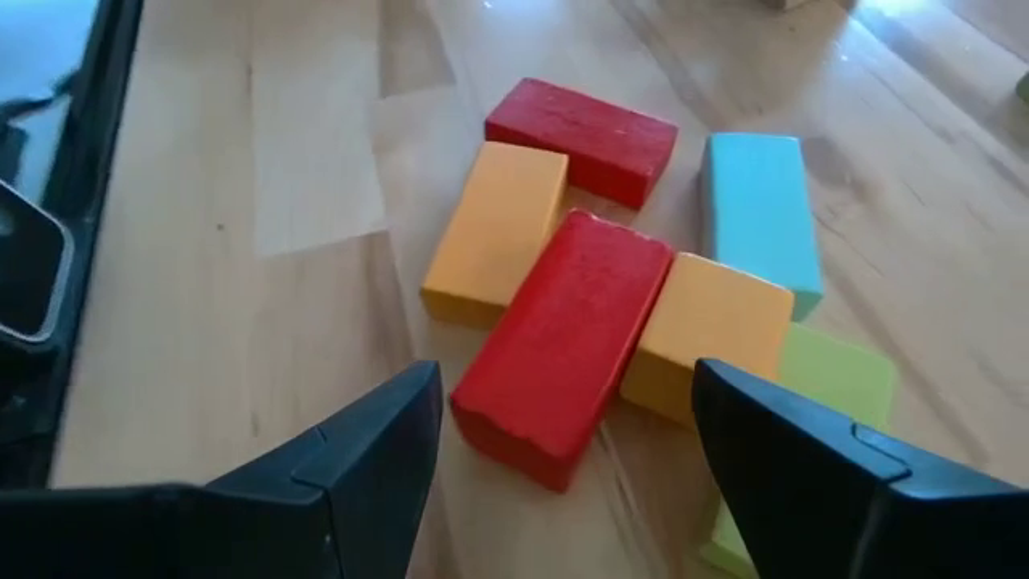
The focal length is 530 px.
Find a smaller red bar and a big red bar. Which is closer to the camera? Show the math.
Smaller red bar: pixel (582, 139), depth ≈ 17.2 cm
Big red bar: pixel (561, 343), depth ≈ 11.8 cm
Depths: 11.8 < 17.2
Closer: big red bar
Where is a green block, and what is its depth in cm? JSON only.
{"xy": [832, 386], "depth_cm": 12.5}
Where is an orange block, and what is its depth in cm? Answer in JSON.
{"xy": [496, 230], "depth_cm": 15.2}
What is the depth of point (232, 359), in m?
0.149
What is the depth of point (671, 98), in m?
0.206
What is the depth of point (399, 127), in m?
0.201
